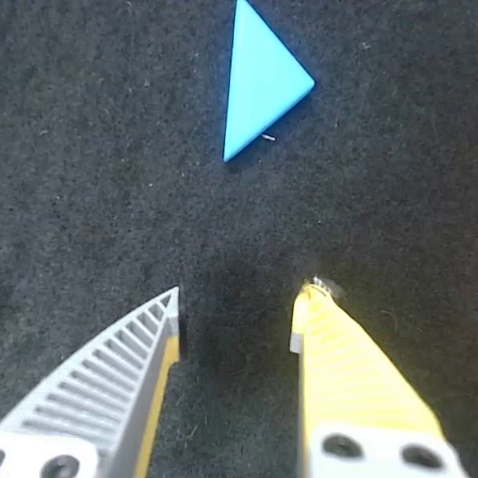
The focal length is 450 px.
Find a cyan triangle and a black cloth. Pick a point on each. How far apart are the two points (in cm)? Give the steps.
Cyan triangle: at (263, 81), depth ≈ 13.6 cm
Black cloth: at (20, 149), depth ≈ 14.5 cm
Gap in the image plane ≈ 7.9 cm
Depth gap = 14.5 - 13.6 = 0.9 cm
Total distance = sqrt(gap in the image plane^2 + depth gap^2) = sqrt(7.9^2 + 0.9^2) = 8.0 cm
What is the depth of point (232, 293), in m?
0.143
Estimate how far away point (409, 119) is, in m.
0.141
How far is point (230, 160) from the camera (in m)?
0.143
